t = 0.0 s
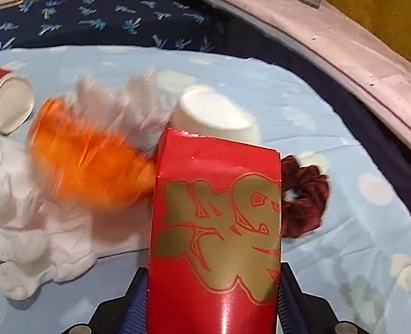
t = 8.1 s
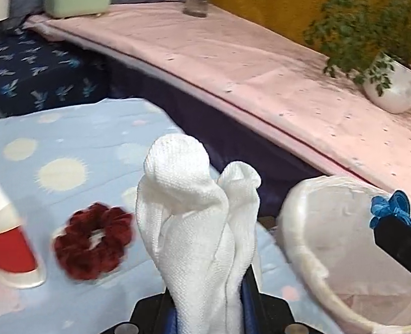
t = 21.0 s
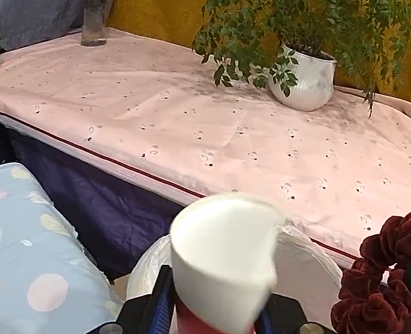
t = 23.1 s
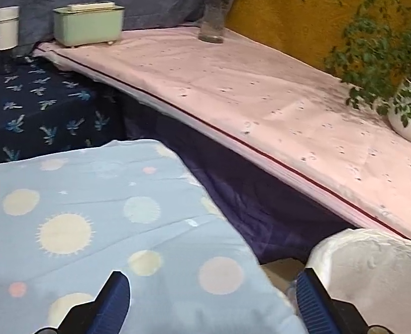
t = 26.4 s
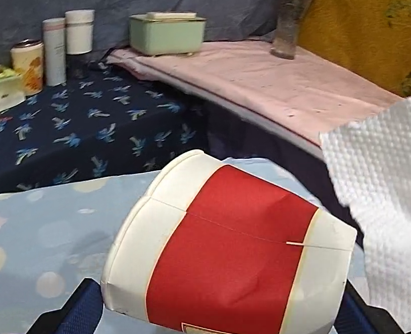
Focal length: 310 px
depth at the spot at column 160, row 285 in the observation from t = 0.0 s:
10.4 cm.
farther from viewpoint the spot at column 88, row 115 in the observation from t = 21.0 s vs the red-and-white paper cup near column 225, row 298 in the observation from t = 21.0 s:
The spot at column 88, row 115 in the observation from t = 21.0 s.
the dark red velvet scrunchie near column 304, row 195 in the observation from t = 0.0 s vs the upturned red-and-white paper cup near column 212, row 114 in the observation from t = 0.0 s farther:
The dark red velvet scrunchie.
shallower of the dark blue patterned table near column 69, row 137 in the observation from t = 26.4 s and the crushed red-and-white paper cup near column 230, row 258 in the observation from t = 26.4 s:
The crushed red-and-white paper cup.
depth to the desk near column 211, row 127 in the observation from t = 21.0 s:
55.7 cm.
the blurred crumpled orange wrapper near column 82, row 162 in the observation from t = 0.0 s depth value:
15.4 cm.
